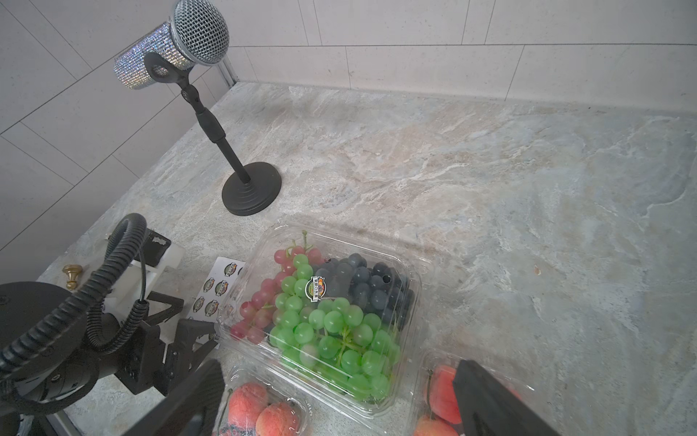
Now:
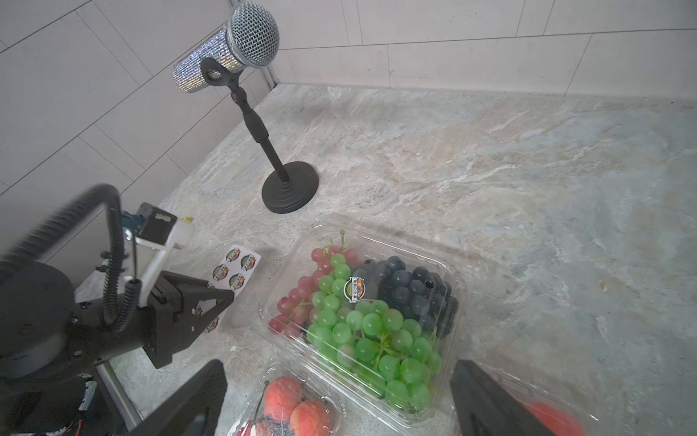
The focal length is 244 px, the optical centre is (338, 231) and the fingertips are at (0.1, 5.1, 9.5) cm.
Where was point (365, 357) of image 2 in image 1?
[327, 355]
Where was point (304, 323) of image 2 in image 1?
[267, 326]
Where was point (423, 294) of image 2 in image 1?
[383, 289]
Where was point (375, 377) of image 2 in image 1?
[337, 373]
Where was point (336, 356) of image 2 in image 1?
[299, 356]
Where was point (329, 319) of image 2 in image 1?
[291, 320]
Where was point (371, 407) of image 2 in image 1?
[335, 403]
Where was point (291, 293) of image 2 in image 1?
[254, 297]
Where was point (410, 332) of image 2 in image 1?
[370, 326]
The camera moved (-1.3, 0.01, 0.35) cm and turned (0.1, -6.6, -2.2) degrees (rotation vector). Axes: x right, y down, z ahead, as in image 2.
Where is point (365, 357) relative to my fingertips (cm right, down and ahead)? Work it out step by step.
In image 1: (327, 355)
Lens distortion: small
Corrected for the turn = (327, 355) rotated by (-0.1, 6.6, 2.2) degrees = (350, 356)
Parallax in x = 350 - 365 = -15 px
Pixels from centre = 350 - 338 = 12 px
Depth = (focal length * move right - pixels from centre * move ahead) / parallax = (244 * (-1.3) - 12 * 0.35) / (-15) = (-317.2 - 4.2) / (-15) = -321.4 / (-15) = 21.4 cm
Right of the camera ≈ 2.4 cm
Down from the camera ≈ 10.3 cm
Offset = (right, down, depth) - fingertips = (2.4, 10.3, 21.4) - (0.1, 5.1, 9.5) = (2.3, 5.2, 11.9) cm
If I closed now, would that point be between the fingertips? no
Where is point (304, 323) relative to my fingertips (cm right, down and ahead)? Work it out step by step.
In image 1: (267, 326)
Lens distortion: small
Corrected for the turn = (267, 326) rotated by (-0.1, 6.6, 2.2) degrees = (293, 322)
Parallax in x = 293 - 304 = -11 px
Pixels from centre = 293 - 338 = -45 px
Depth = (focal length * move right - pixels from centre * move ahead) / parallax = (244 * (-1.3) - (-45) * 0.35) / (-11) = (-317.2 - (-15.75)) / (-11) = -301.45 / (-11) = 27.4 cm
Right of the camera ≈ -3.8 cm
Down from the camera ≈ 9.6 cm
Offset = (right, down, depth) - fingertips = (-3.8, 9.6, 27.4) - (0.1, 5.1, 9.5) = (-3.9, 4.5, 17.9) cm
If I closed now, would that point be between the fingertips? no
